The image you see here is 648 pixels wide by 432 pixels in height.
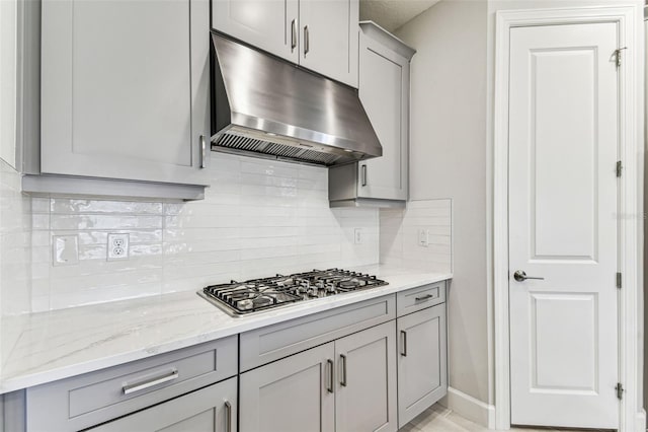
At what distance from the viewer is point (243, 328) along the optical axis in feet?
3.64

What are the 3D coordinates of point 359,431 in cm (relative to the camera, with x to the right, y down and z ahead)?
(17, 105, 155)

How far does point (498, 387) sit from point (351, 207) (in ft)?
4.77

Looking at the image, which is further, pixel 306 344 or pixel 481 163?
pixel 481 163

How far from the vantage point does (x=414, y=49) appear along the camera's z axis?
2357mm

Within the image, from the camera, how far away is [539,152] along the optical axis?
6.34 feet

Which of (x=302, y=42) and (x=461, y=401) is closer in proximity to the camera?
(x=302, y=42)

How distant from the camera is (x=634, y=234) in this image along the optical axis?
5.92 ft

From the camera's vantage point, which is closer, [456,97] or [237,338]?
[237,338]

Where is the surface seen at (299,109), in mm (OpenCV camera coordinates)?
(-120, -517, 1542)

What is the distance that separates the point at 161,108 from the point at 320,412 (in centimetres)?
142

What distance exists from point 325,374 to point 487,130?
170cm

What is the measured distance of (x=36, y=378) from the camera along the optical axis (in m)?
0.75

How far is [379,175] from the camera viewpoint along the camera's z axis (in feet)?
7.07

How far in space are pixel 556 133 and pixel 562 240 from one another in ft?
2.11

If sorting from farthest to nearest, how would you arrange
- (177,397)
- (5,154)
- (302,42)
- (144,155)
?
1. (302,42)
2. (144,155)
3. (177,397)
4. (5,154)

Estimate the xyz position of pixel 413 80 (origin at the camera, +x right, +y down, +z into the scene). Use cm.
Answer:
(66, -100, 236)

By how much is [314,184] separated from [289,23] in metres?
0.95

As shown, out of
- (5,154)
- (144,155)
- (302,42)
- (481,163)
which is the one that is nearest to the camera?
(5,154)

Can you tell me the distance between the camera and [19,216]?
103cm

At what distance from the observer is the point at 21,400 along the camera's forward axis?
0.76m

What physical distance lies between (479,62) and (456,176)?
73cm

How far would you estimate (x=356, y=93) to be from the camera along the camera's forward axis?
6.45ft
